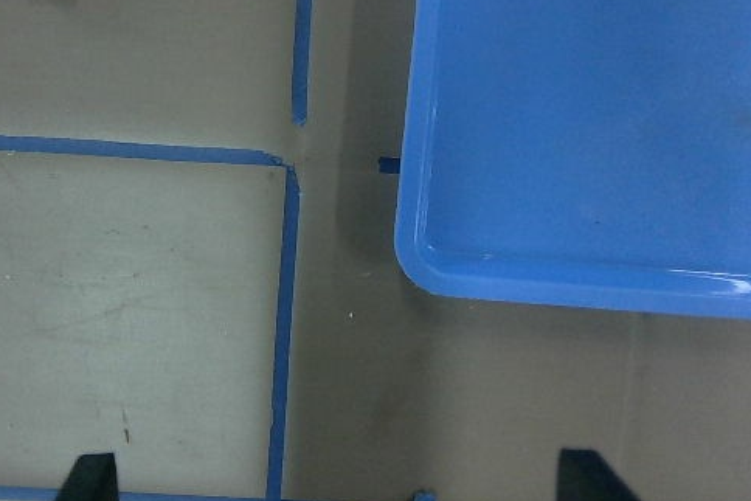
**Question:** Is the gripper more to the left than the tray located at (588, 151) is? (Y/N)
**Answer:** Y

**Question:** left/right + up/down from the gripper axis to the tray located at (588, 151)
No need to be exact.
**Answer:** 7 inches to the right, then 2 inches up

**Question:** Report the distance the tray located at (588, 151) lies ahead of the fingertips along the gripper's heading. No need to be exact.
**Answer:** 13 inches

